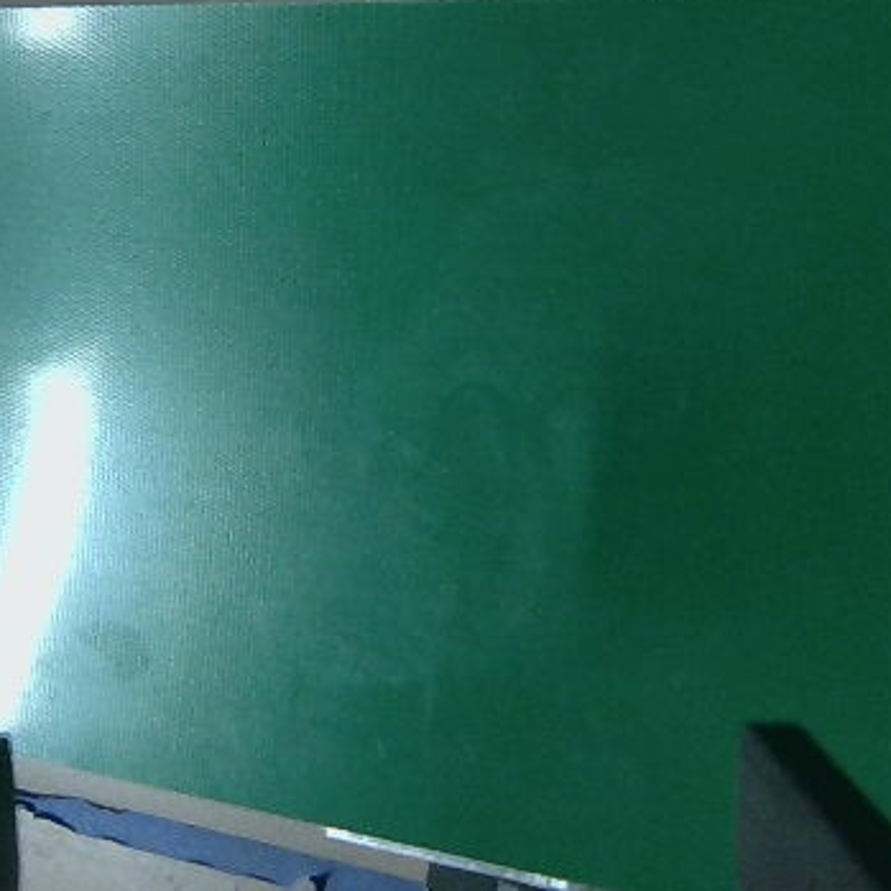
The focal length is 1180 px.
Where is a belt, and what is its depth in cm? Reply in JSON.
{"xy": [31, 532], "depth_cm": 23.5}
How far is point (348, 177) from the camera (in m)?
0.211
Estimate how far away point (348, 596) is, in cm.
21.2
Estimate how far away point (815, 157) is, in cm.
18.4
